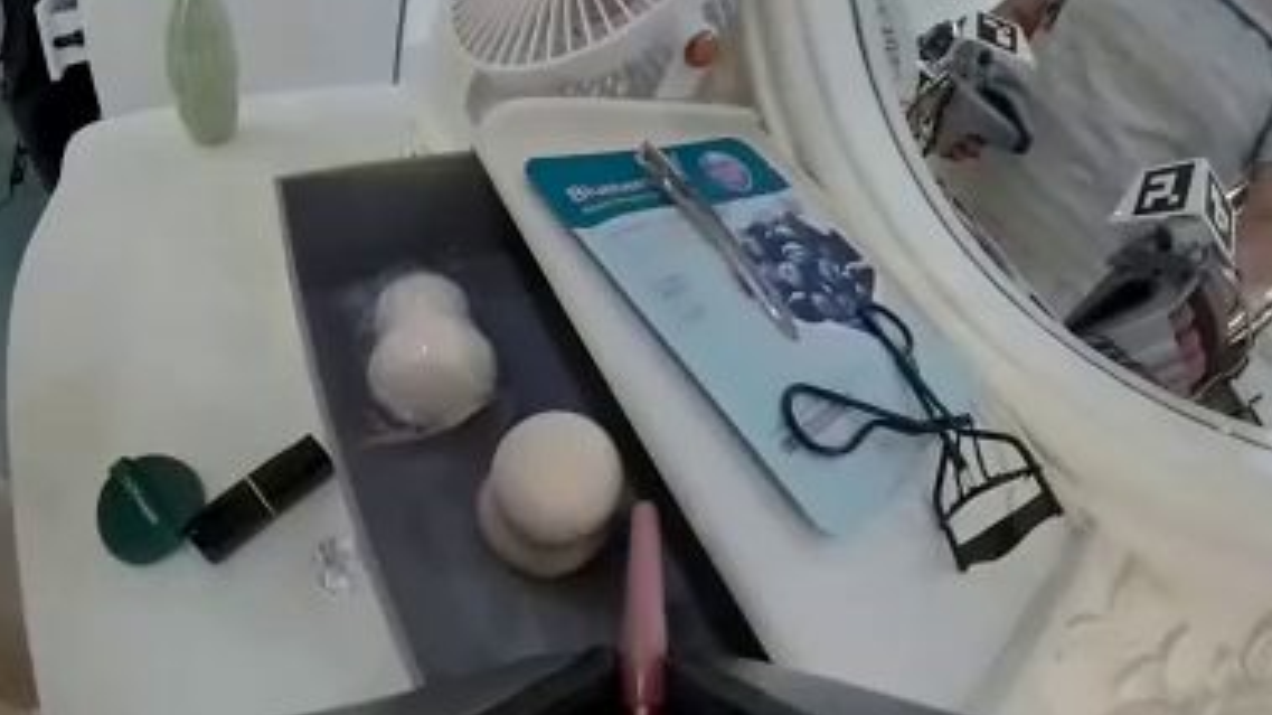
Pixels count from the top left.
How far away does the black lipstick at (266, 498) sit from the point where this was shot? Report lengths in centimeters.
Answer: about 19.7 centimeters
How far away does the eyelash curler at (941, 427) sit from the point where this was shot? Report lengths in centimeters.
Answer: about 14.1 centimeters
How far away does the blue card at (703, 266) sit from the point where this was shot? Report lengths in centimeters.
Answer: about 15.4 centimeters
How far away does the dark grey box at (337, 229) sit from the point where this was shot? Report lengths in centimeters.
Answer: about 15.9 centimeters
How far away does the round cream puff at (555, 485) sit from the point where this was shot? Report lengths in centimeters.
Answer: about 12.1 centimeters
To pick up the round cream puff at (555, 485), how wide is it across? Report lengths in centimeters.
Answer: about 3.5 centimeters
